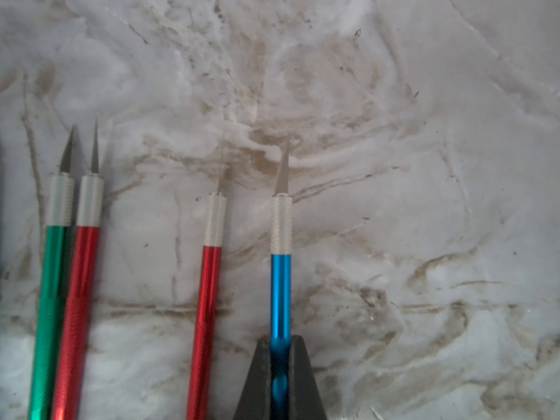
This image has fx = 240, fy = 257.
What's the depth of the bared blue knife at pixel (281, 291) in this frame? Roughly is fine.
4in
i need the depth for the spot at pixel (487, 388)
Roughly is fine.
4in
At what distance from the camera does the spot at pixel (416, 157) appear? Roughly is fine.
4in
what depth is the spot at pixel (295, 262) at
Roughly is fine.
4in
